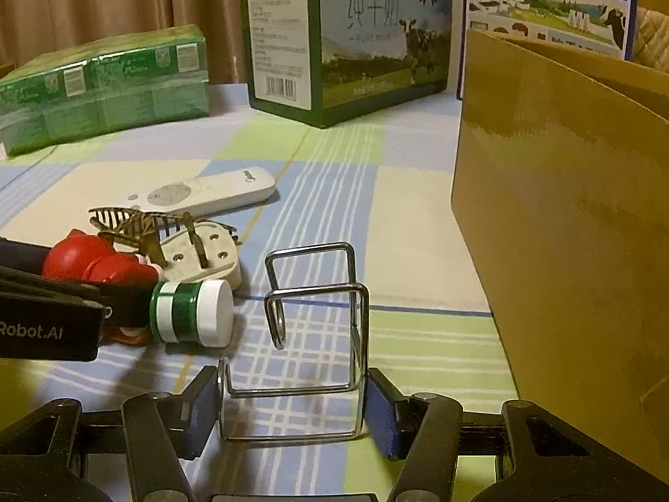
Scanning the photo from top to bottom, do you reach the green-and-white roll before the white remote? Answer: no
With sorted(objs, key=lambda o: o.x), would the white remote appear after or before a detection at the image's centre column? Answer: before
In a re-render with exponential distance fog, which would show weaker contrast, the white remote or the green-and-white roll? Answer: the white remote
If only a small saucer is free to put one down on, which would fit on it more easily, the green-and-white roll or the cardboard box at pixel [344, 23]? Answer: the green-and-white roll
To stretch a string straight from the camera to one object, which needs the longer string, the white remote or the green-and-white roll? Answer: the white remote
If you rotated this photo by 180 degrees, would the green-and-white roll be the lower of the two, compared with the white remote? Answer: no
